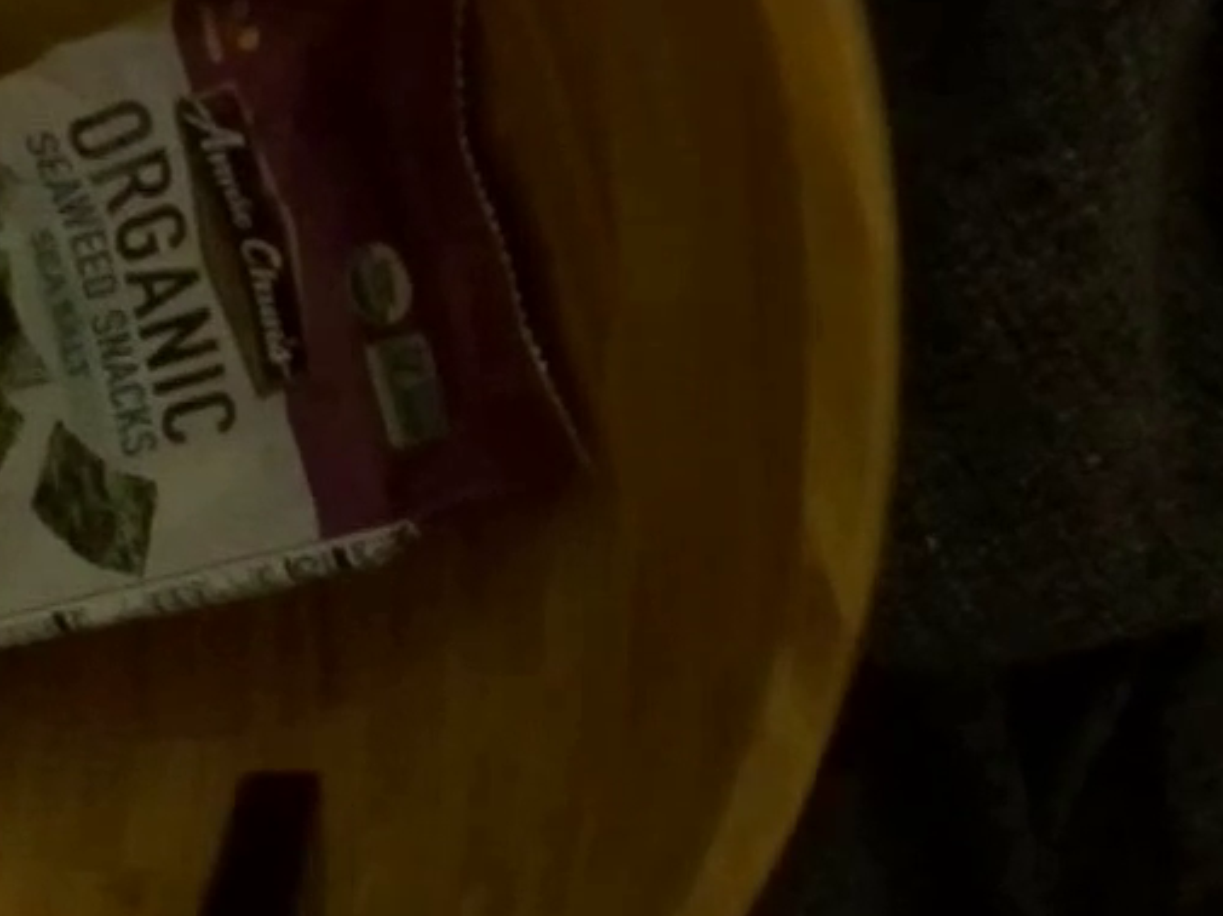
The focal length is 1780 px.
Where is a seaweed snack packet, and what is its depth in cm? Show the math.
Position in the image: (148, 355)
Opposite edges: (68, 48), (202, 604)
Size in the image = sqrt((202 - 68)**2 + (604 - 48)**2) = 572 px
Physical size ~ 8.8 cm
Distance from the camera = focal length * physical size / size in the image = 1780 * 8.8 / 572 = 27.4 cm
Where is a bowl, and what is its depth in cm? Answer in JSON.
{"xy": [548, 694], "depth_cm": 27.5}
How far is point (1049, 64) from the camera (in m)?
0.304
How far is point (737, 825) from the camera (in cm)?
18.9
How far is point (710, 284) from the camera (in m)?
0.239
